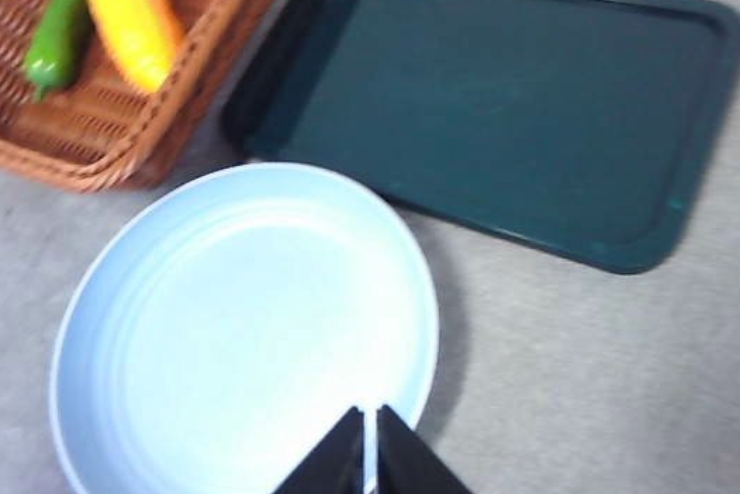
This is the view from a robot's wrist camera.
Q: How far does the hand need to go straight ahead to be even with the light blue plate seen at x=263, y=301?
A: 0.208 metres
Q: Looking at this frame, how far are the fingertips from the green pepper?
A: 0.405 metres
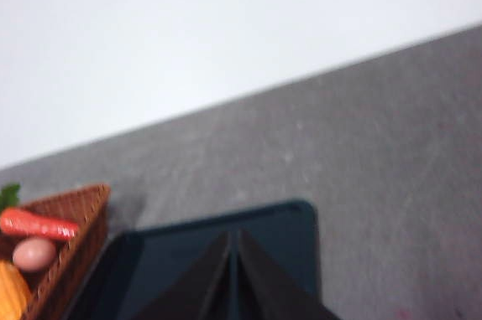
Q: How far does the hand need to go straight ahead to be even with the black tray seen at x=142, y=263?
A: 0.259 metres
